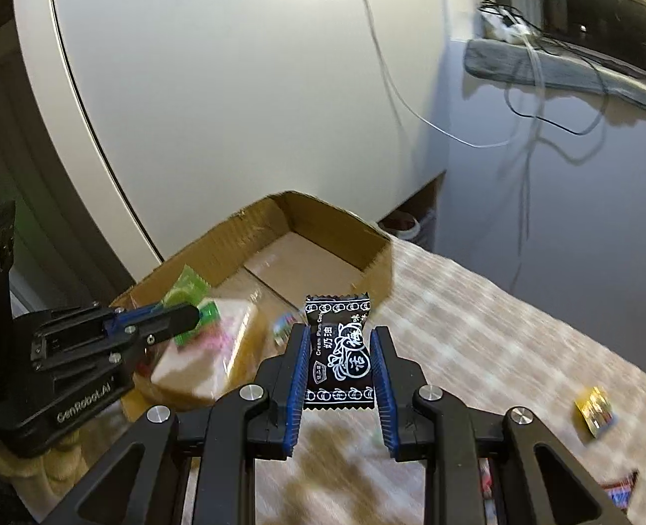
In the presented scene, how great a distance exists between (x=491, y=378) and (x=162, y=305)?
0.815ft

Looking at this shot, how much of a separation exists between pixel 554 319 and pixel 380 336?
9.14 inches

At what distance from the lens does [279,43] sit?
29.1 centimetres

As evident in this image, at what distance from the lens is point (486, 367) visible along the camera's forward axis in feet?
0.708

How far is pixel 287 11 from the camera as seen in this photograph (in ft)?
0.889

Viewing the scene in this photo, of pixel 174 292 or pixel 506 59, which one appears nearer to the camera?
pixel 174 292

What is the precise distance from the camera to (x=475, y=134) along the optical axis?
22.17 inches

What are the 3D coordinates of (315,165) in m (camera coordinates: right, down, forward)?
(-0.011, -0.138, 0.422)

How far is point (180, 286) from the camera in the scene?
0.181m

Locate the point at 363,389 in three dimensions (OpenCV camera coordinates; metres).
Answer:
(0.015, 0.049, 0.111)

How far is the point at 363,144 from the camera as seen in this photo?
1.529 ft

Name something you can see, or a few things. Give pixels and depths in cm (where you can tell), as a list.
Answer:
- black candy packet (337, 356): 11.6 cm
- box (374, 250)
- checked tablecloth (509, 341): 22.6 cm
- yellow candy (596, 410)

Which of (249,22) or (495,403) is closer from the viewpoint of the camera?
(495,403)

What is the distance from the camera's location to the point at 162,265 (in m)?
0.288

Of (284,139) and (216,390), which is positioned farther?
(284,139)

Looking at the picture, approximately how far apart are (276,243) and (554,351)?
1.062ft

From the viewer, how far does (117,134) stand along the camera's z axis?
227 mm

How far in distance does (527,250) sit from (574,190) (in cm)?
20.1
